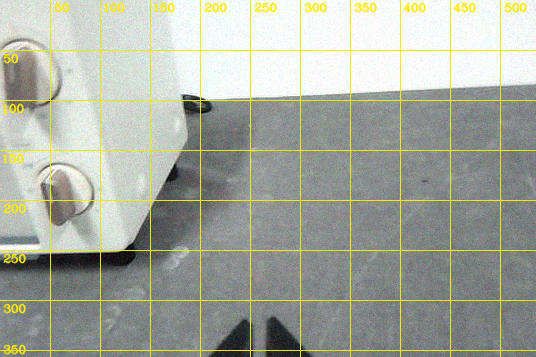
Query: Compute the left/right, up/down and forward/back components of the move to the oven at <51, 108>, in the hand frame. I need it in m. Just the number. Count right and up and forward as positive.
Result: [-0.121, 0.033, 0.178]
